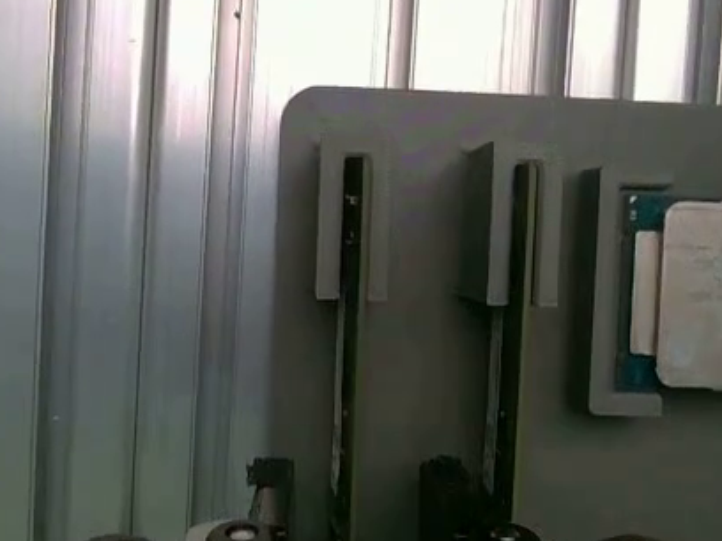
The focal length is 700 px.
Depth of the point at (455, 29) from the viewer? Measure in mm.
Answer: 176 mm
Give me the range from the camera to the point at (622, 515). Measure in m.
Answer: 0.177 m
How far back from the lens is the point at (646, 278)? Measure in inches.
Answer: 6.4 in
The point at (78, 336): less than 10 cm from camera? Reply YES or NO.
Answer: NO
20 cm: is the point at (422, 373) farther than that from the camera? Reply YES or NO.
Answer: NO
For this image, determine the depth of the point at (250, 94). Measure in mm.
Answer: 173 mm
